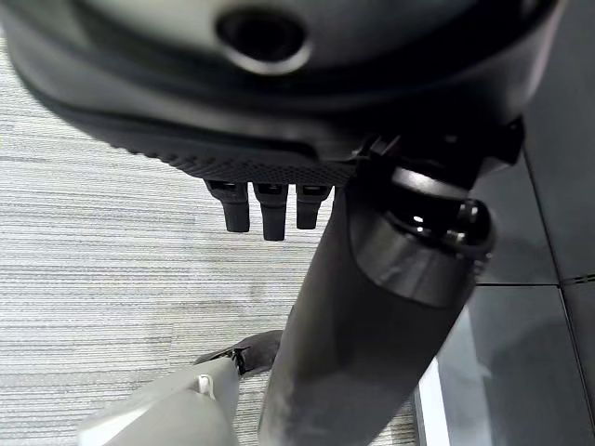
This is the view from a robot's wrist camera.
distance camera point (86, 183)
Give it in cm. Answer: 61.3 centimeters.
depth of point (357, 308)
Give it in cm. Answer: 6.9 centimeters.
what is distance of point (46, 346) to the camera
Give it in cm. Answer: 52.2 centimeters.
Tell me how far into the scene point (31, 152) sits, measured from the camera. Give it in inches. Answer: 23.9 inches.
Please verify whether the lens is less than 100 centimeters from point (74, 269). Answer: Yes.
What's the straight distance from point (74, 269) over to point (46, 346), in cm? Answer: 14.6 centimeters.
